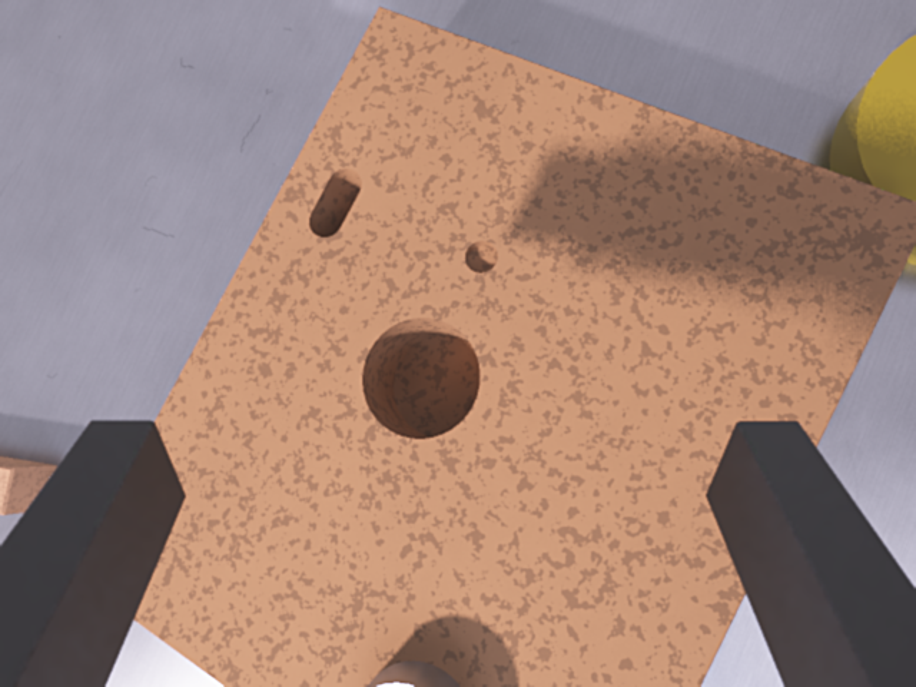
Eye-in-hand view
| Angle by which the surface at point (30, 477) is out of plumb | 0° |
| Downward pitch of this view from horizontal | 76° |
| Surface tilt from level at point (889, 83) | 0° |
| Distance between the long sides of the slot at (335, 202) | 1.1 cm |
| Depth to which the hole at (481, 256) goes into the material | 0.4 cm |
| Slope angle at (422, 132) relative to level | 0° |
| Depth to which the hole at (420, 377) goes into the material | 3.0 cm |
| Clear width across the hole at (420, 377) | 3.4 cm |
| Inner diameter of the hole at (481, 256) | 0.9 cm |
